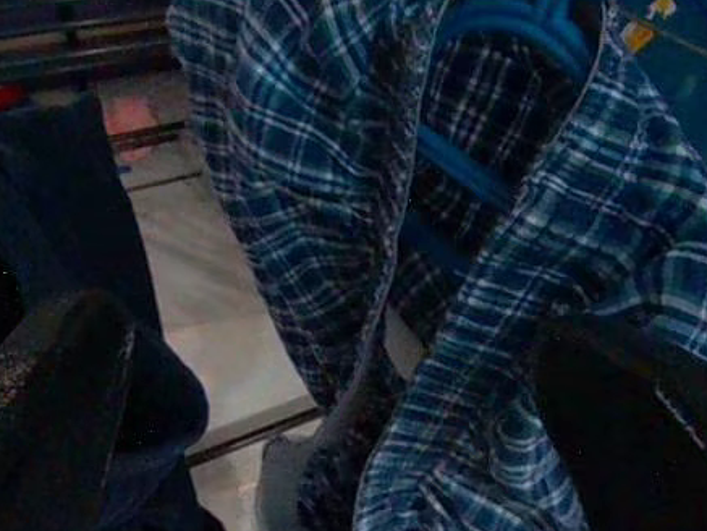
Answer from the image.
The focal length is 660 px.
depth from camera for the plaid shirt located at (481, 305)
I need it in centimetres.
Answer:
around 24.9 centimetres
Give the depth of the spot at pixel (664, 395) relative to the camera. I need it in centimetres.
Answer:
around 7.6 centimetres
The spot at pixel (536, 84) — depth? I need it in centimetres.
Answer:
around 24.8 centimetres
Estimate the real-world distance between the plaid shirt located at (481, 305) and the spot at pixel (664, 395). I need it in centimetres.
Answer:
around 17.3 centimetres
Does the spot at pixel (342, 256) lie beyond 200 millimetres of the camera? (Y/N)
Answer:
Y
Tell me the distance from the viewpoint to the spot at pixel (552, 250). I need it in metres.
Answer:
around 0.238 metres
